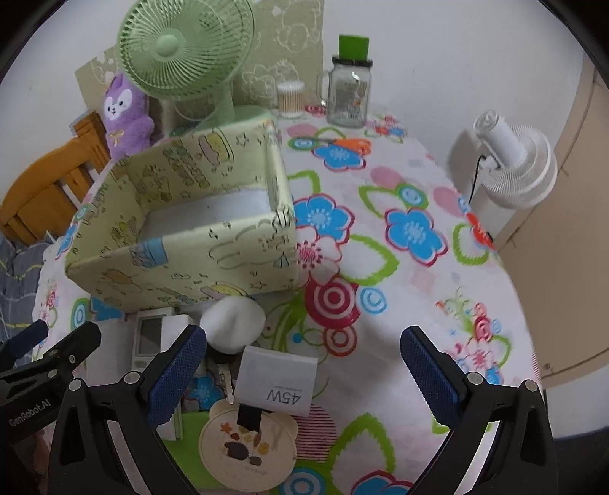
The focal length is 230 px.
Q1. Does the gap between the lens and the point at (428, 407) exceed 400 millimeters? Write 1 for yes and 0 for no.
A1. 0

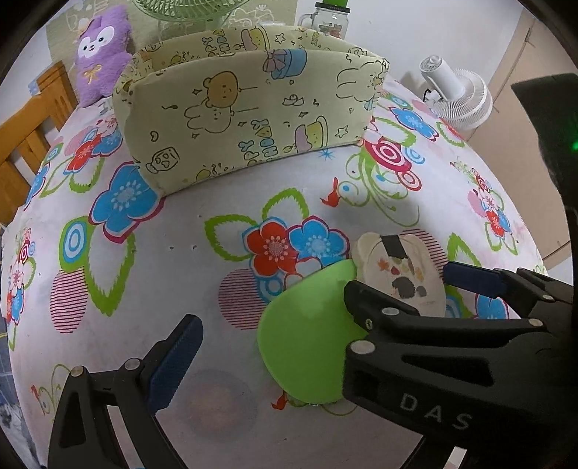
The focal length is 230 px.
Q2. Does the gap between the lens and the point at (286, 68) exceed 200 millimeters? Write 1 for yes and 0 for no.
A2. 0

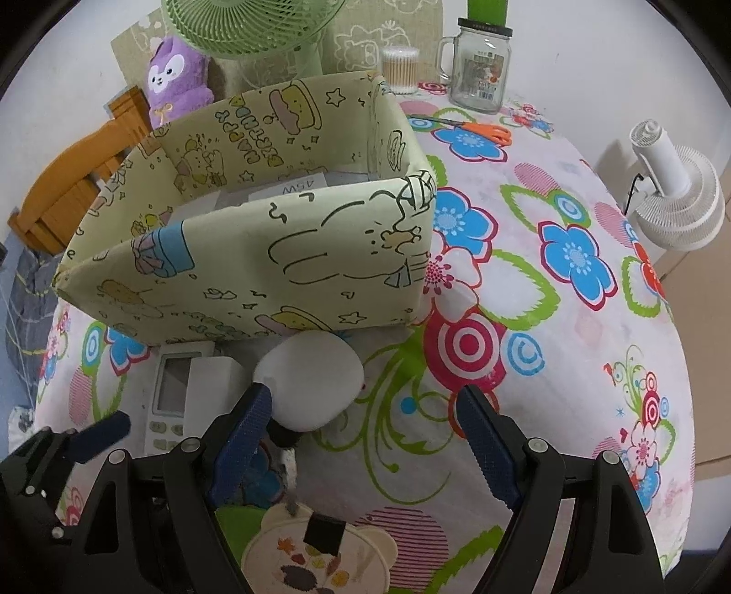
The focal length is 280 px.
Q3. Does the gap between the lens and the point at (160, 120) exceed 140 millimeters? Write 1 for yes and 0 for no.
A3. 1

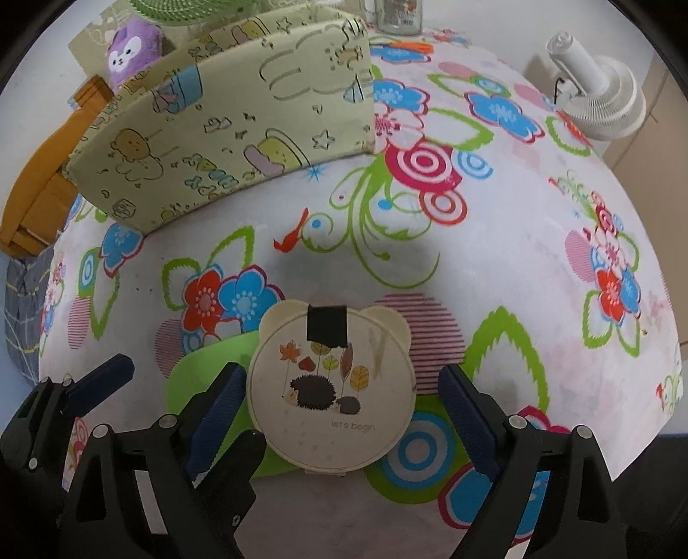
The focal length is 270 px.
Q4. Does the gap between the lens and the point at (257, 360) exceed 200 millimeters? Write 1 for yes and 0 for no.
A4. 0

